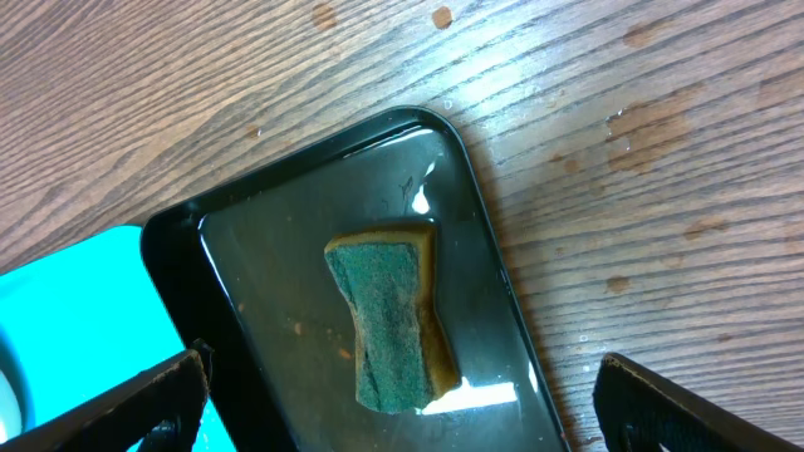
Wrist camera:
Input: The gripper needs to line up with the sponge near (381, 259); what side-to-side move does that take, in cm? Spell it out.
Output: left one centimetre
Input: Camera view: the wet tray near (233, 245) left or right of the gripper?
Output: left
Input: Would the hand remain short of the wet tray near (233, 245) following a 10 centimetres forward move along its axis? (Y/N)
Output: Y
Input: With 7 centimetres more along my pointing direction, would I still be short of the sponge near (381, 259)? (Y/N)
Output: Y
